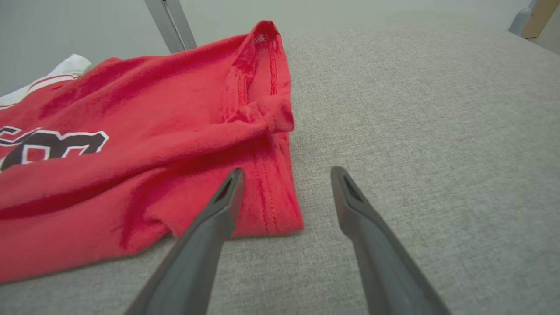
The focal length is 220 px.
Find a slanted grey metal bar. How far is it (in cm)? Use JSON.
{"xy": [170, 22], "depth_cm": 52.0}
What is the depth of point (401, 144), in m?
0.14
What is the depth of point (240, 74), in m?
0.19
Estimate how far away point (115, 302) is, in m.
0.10
